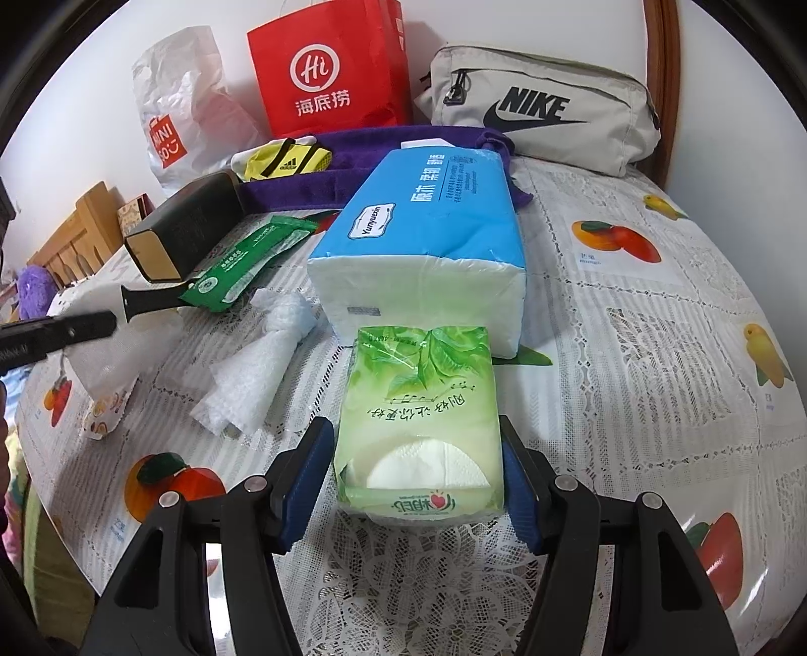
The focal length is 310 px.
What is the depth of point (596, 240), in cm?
20.5
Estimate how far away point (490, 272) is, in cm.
10.7
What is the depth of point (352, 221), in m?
0.128
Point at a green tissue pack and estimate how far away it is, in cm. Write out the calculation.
Pixel: (421, 409)
Opposite edges: (339, 426), (499, 426)
Apparent size = 499 - 339 = 160 px
Physical size ≈ 5.4 cm
Distance = focal length * physical size / apparent size = 310 * 5.4 / 160 = 10.5 cm
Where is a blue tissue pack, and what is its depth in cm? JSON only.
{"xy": [429, 236], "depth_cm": 11.4}
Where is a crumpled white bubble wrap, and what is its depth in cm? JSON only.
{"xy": [263, 358], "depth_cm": 13.8}
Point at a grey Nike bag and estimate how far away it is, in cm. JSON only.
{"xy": [545, 111], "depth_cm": 29.3}
